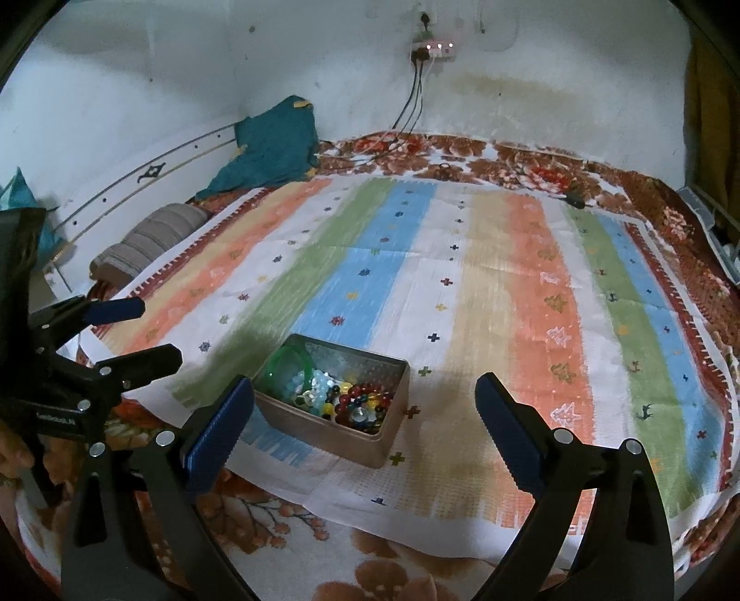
(1) Pixel 421,368 and the rectangular metal tin at 323,438: which of them is farther from the lens? Answer in a sentence.
Solution: That's pixel 421,368.
(2) Determine the distance from pixel 225,194 to the rectangular metal tin at 323,438. Give it in millimetres. Roughly is fine. Tell me briefly.
Solution: 967 mm
(3) Nearer to camera: pixel 423,409, or pixel 413,118? Answer in a sentence.
Solution: That would be pixel 423,409.
(4) What's the z-distance of pixel 393,477 from the camera in millimetres? Roughly is fine. Tell me briefly.
Solution: Maybe 235 mm.
(5) What's the range from the camera to pixel 380,519 in millimetres? Roughly is fine. Tell me briefly.
Solution: Roughly 187 mm from the viewpoint.
(6) i need the depth for pixel 481,216
Give it in millimetres. Roughly is fine. Tell me briefly.
Solution: 612 mm from the camera.
(7) how about pixel 225,194, is it farther than 600 mm from the camera
True or false?
Solution: True
(8) So how far is pixel 423,409 from pixel 481,216 in millimetres? Roughly is fine. Tell me briefly.
Solution: Best guess: 494 mm.
